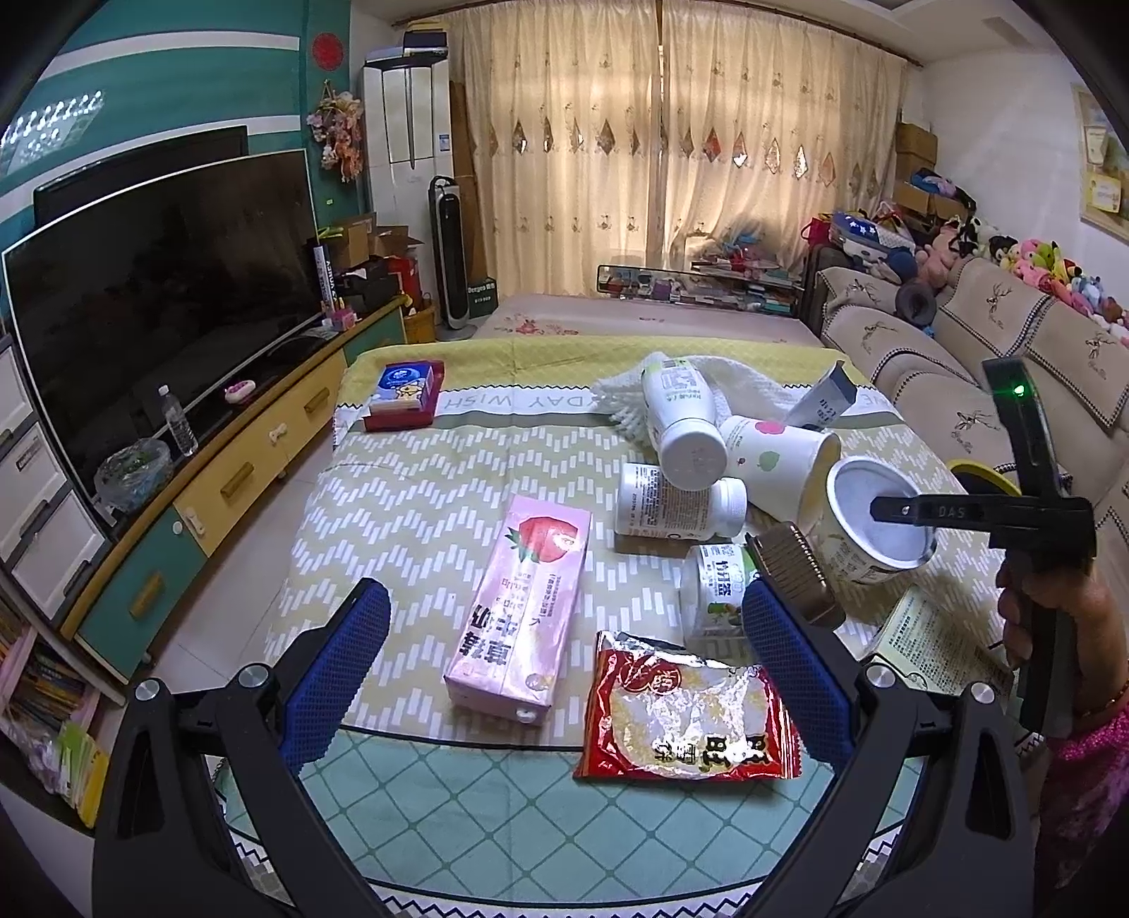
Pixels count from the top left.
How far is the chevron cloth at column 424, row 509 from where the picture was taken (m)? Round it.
Around 0.31 metres.
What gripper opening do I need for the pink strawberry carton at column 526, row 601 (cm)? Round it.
Approximately 5 centimetres.
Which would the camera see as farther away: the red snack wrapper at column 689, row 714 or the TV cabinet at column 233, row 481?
It would be the TV cabinet.
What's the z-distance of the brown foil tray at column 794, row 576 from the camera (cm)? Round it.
Somewhere near 19 centimetres.
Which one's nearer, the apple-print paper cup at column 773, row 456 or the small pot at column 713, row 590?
It's the small pot.
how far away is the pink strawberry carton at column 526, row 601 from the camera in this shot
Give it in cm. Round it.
The pink strawberry carton at column 526, row 601 sits about 21 centimetres away.
